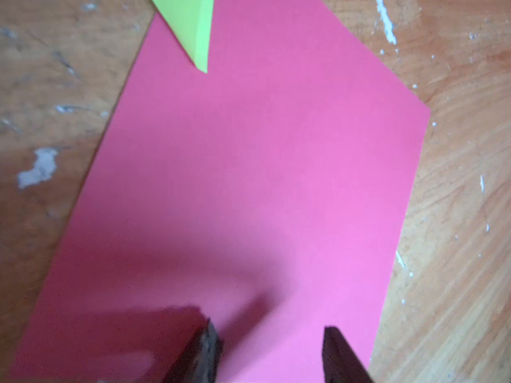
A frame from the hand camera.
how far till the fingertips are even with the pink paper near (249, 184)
That'd be 28mm.
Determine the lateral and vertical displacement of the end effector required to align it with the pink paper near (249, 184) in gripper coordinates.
The gripper should go 4mm to the left and 43mm up.
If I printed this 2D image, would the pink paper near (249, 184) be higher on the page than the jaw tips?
Yes.
